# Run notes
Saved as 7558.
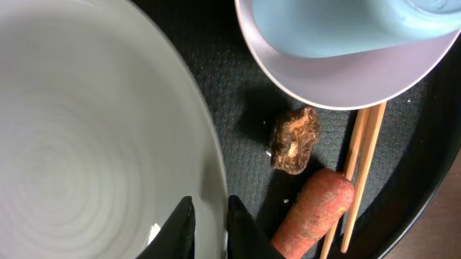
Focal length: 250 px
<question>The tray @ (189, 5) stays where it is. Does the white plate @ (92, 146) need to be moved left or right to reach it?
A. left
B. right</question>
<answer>B</answer>
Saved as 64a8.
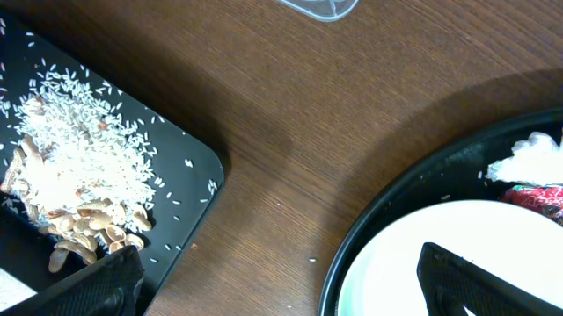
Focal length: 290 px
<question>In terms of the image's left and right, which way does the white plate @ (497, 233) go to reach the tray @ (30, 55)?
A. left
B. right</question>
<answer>A</answer>
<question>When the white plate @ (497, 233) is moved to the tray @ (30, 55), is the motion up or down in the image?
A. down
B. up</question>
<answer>B</answer>
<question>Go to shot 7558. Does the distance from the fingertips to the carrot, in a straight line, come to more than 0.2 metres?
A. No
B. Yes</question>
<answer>A</answer>
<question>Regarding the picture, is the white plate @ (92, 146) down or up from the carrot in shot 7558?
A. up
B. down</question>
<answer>A</answer>
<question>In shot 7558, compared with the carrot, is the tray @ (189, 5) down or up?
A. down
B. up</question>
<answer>B</answer>
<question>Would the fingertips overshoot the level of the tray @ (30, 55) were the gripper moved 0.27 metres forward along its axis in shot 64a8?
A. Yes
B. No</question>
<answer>A</answer>
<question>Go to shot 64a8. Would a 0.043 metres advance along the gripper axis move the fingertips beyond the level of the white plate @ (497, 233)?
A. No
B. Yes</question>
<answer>A</answer>
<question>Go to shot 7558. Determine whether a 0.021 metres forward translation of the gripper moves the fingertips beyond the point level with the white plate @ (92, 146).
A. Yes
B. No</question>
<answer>B</answer>
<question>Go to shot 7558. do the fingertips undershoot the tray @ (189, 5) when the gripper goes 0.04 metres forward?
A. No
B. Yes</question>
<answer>B</answer>
